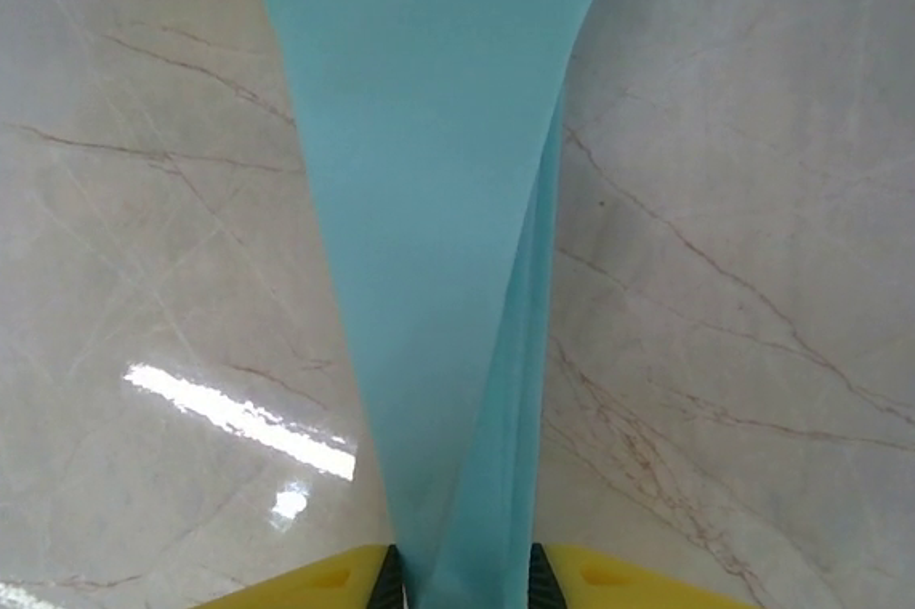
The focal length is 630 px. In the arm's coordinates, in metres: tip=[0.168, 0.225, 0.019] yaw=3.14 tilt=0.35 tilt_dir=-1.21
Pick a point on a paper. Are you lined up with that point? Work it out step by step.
Paper: at (431, 273)
Going straight down, the gripper lands at: (469, 561)
Offset right in the picture ≈ -0.005 m
Offset up in the picture ≈ 0.044 m
Picture right, in the arm's axes = (cos(yaw), sin(yaw)) = (cos(3.14), sin(3.14)) = (-1.000, 0.002)
Picture up, in the arm's axes = (-sin(yaw), cos(yaw)) = (-0.002, -1.000)
Move = offset right · picture right + offset up · picture up = -0.005 · (-1.000, 0.002) + 0.044 · (-0.002, -1.000) = (0.005, -0.044) m
Target = tip + move = (0.168, 0.225) + (0.005, -0.044) = (0.173, 0.181) m
Length of the move = √(0.005² + (-0.044)²) = 0.044 m
Lined up (within 0.02 m)? 0.044 ≥ 0.02, so no
